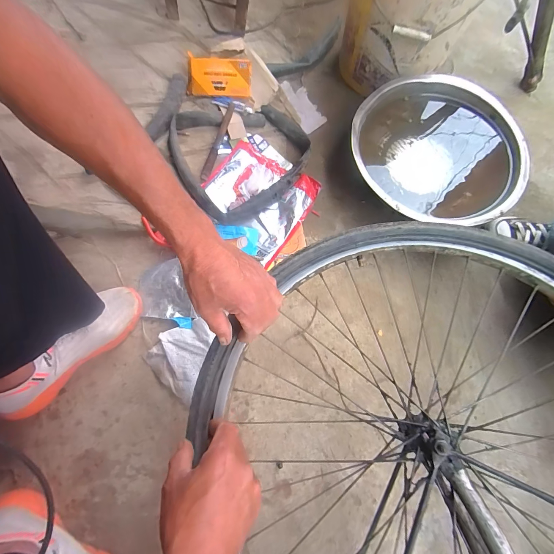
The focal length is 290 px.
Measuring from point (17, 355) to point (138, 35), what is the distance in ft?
2.572

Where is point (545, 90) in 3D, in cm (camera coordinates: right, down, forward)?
(85.4, -59.3, 92.9)

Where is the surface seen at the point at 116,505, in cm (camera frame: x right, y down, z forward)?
(-26.2, 37.3, 47.7)

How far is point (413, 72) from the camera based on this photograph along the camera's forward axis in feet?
2.315

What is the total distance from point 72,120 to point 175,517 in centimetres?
34.6

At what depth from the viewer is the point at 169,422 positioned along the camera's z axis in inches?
20.21

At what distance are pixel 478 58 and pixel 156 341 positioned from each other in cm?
121.5

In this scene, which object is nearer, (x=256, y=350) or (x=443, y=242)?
(x=443, y=242)

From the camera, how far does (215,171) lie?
2.166 feet

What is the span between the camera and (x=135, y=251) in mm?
612

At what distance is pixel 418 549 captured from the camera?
1.593 feet

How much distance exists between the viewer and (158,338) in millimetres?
542

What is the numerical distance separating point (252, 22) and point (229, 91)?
0.329 m

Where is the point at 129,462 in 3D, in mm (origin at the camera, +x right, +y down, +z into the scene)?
(-250, 314, 495)

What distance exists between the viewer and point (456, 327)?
599 millimetres

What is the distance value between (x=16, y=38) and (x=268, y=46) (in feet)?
2.590

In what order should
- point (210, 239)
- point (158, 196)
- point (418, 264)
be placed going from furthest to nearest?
point (418, 264)
point (210, 239)
point (158, 196)

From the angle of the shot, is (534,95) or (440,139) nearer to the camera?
(440,139)

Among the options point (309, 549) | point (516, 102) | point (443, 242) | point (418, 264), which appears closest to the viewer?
point (443, 242)

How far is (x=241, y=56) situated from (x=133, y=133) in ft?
1.964

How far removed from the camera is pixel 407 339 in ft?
1.939

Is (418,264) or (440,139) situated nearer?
(418,264)

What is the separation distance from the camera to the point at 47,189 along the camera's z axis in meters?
0.560
